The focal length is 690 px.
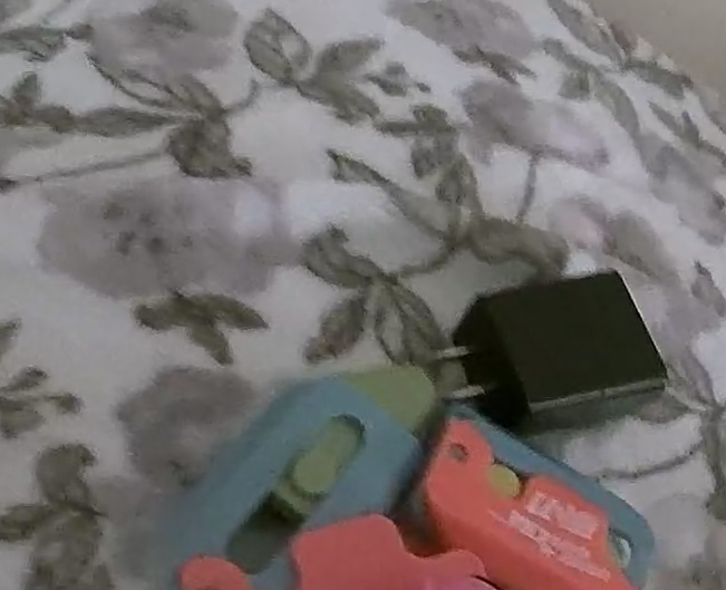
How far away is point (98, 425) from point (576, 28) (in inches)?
12.41

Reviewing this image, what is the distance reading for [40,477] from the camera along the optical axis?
159 millimetres

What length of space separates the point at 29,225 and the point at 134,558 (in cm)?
10.4

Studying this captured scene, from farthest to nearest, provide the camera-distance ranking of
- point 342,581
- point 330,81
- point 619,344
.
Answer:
1. point 330,81
2. point 619,344
3. point 342,581

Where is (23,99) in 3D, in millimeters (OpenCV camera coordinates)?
(-124, -80, 230)

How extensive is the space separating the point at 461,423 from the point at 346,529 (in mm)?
43

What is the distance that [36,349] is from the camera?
17.7 cm

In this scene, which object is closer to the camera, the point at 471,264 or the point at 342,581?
the point at 342,581

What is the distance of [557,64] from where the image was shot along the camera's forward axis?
32.1 cm

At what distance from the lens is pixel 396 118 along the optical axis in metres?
0.265

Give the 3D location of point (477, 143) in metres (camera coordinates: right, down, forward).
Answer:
(0.044, -0.062, 0.267)

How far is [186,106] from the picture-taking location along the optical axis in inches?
9.56

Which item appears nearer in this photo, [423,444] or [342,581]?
[342,581]

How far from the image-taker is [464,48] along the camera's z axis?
306 millimetres

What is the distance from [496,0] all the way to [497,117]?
0.104m

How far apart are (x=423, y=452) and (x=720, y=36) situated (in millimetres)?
357

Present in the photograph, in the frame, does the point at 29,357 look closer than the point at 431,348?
Yes

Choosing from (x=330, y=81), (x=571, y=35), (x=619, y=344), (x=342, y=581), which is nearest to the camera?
(x=342, y=581)

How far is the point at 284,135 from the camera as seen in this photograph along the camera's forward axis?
24.4 cm

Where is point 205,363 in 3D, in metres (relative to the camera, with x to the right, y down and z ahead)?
(-0.044, 0.018, 0.188)

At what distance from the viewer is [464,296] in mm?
223

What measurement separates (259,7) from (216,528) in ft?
0.759

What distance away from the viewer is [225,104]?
24.7 centimetres
